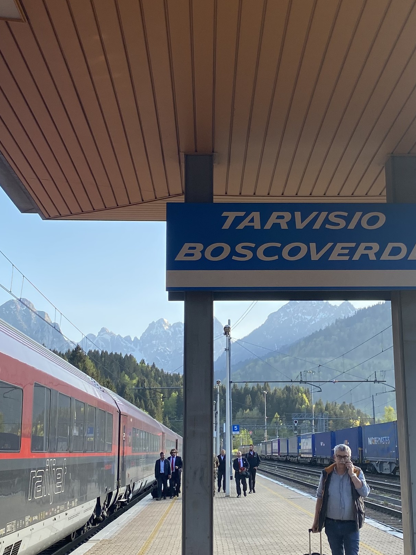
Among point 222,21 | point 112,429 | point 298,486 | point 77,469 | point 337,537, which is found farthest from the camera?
point 298,486

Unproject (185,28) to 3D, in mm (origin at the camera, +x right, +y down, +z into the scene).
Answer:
(-146, -1723, 5195)

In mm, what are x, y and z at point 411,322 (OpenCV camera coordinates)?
(1878, 411, 6757)

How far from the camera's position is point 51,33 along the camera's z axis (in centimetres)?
526

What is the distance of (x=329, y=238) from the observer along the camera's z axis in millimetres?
6741

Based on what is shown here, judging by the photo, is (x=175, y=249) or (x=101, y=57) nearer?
(x=101, y=57)

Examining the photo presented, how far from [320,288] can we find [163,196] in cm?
254

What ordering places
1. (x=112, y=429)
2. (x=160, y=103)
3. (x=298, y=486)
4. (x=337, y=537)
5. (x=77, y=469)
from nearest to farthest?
(x=160, y=103) < (x=337, y=537) < (x=77, y=469) < (x=112, y=429) < (x=298, y=486)

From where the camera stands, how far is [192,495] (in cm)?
656

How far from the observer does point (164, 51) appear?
5.47 metres

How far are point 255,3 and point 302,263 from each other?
2504 mm

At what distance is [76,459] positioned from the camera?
13996 mm

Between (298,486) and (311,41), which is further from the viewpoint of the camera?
(298,486)

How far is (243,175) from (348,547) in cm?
427

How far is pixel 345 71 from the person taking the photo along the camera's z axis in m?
5.70

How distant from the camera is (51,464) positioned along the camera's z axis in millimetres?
11588

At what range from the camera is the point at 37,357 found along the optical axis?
11097 mm

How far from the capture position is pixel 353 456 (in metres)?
46.6

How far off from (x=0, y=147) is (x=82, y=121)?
3.13 feet

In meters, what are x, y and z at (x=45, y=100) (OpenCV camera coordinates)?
(-1.30, -1.43, 6.16)

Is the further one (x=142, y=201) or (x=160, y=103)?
(x=142, y=201)

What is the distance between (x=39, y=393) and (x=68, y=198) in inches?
144

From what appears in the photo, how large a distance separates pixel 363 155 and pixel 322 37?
228cm
